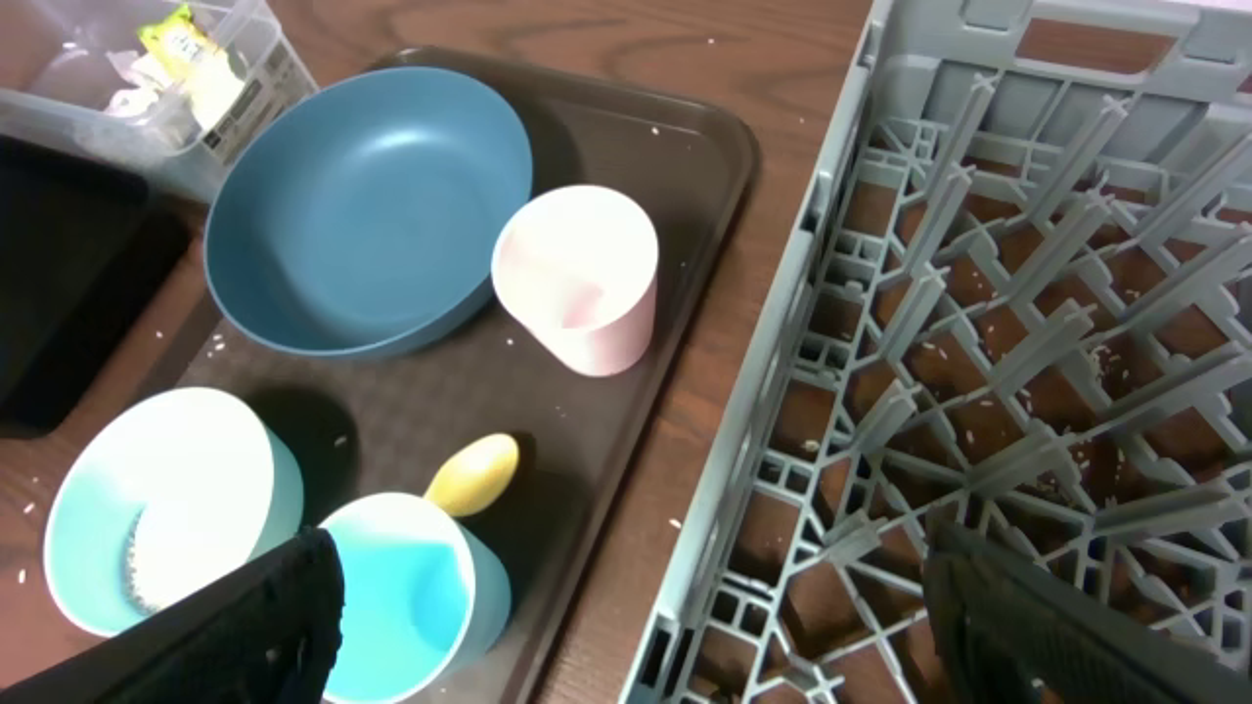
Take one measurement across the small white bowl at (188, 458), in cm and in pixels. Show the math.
Physical span ≈ 12.2 cm
Edge pixels: (43, 564), (275, 438)
Apparent span = √((275 − 43)² + (564 − 438)²) = 264 px
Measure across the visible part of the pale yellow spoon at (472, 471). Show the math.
Physical span ≈ 3.3 cm
Edge pixels: (455, 454), (498, 497)
Apparent span = √((498 − 455)² + (497 − 454)²) = 61 px
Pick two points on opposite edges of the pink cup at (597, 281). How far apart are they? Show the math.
Physical span ≈ 7.4 cm
Edge pixels: (493, 274), (655, 285)
Apparent span = √((655 − 493)² + (285 − 274)²) = 162 px
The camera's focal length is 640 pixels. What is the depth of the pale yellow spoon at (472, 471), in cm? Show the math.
Distance from the camera = focal length × physical span ÷ apparent span = 640 × 3.3 ÷ 61 = 34.6 cm
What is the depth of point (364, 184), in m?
0.427
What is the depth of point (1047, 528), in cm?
28.1
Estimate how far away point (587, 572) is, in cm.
31.0
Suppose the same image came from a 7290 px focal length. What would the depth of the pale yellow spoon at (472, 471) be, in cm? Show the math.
Distance from the camera = focal length × physical span ÷ apparent span = 7290 × 3.3 ÷ 61 = 394.4 cm
